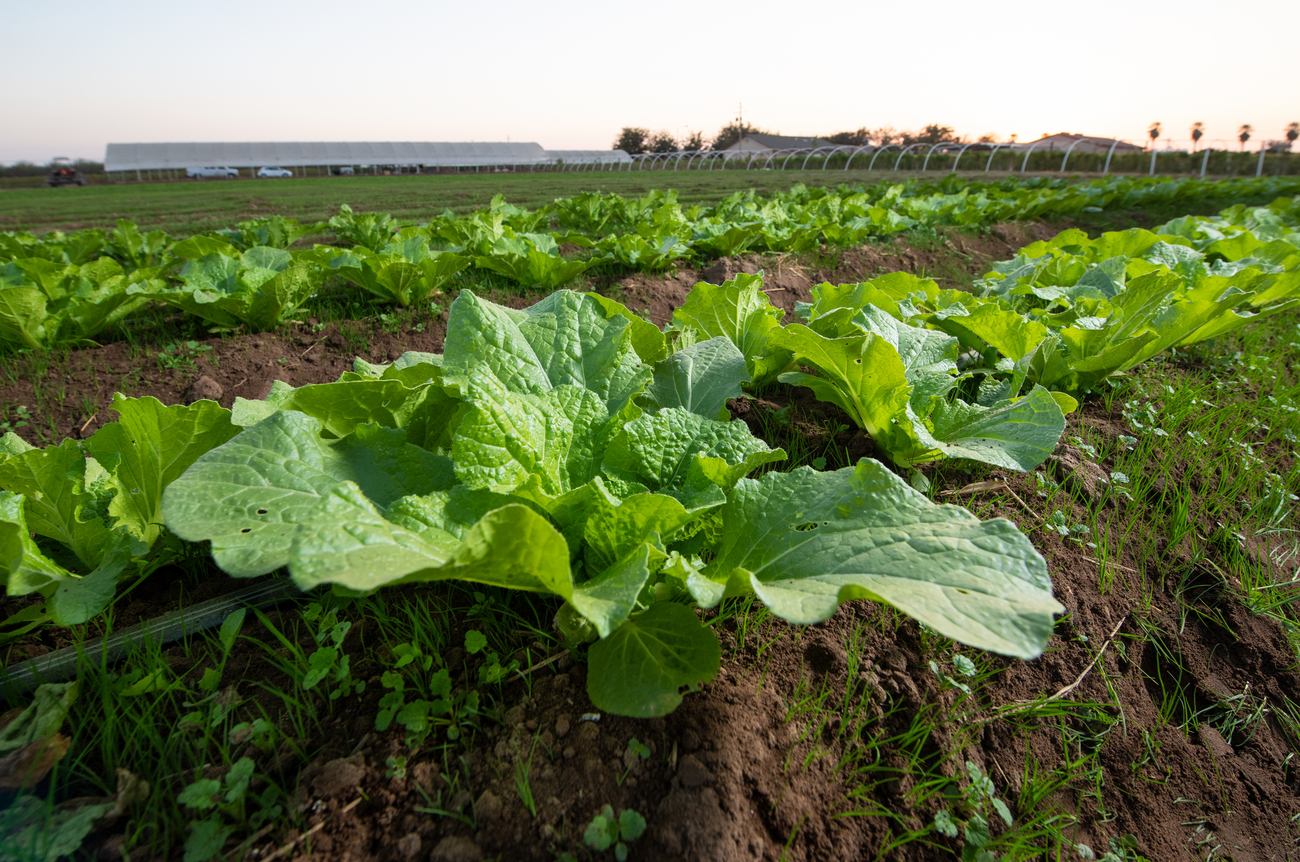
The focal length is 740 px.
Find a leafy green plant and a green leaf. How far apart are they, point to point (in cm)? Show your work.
Leafy green plant: at (586, 499), depth ≈ 41.2 cm
Green leaf: at (884, 555), depth ≈ 38.0 cm
Gap in the image plane ≈ 15.7 cm
Depth gap = 41.2 - 38.0 = 3.2 cm
Distance = √(gap in the image plane² + depth gap²) = √(15.7² + 3.2²) = 16.0 cm
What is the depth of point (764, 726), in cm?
38.1
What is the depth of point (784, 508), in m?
0.426
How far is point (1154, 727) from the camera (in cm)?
44.0
